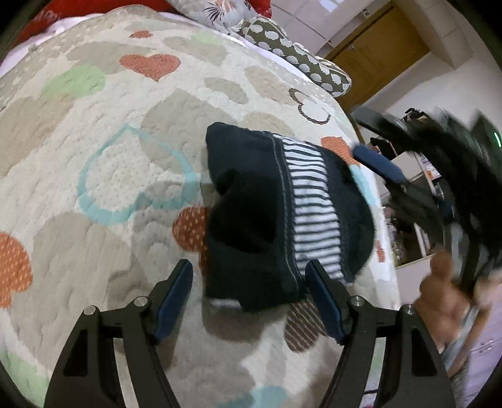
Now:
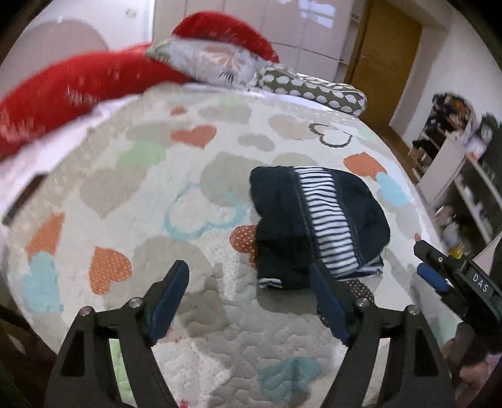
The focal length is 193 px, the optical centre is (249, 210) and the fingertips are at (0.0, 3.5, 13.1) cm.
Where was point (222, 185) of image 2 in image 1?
[171, 137]
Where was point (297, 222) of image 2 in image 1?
[275, 212]
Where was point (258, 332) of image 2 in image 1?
[214, 367]
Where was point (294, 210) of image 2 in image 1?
[273, 193]
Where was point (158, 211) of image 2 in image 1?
[74, 166]
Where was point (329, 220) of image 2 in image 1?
[318, 212]
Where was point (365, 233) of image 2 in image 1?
[355, 231]
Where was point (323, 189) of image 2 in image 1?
[315, 170]
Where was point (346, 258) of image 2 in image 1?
[330, 264]
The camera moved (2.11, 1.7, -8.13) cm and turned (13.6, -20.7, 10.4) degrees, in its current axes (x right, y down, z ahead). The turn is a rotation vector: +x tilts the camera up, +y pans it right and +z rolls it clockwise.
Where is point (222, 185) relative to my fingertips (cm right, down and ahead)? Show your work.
Same point in image 1: (171, 137)
Lens distortion: too large to triangulate
Estimated depth ≈ 26.5 cm
Right of the camera ≈ -3.7 cm
Down from the camera ≈ -3.6 cm
Offset = (right, down, depth) − fingertips = (-3.7, -3.6, 26.5) − (0.0, 3.5, 13.1) = (-3.7, -7.1, 13.4) cm
Is that point where the fingertips would close? no
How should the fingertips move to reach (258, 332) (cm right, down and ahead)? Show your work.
Same point in image 1: (214, 367)
Lens distortion: too large to triangulate
Estimated depth ≈ 15.0 cm
Right of the camera ≈ 0.8 cm
Down from the camera ≈ 11.0 cm
Offset = (right, down, depth) − fingertips = (0.8, 11.0, 15.0) − (0.0, 3.5, 13.1) = (0.8, 7.5, 1.9) cm
Is that point where the fingertips would close? no
